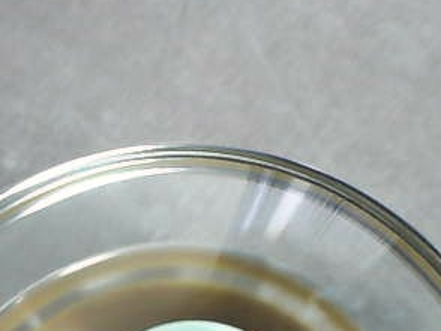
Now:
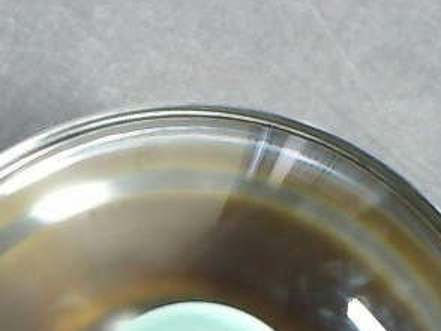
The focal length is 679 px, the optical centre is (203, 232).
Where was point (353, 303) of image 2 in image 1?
out of view
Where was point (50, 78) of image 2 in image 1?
hidden
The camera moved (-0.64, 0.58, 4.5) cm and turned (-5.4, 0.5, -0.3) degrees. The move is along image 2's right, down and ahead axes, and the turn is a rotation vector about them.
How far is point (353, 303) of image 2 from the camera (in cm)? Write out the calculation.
In image 1: out of view, so can't triangulate
Depth ≈ 16.6 cm
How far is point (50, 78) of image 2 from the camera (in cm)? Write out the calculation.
In image 1: hidden, so can't triangulate
Depth ≈ 34.4 cm
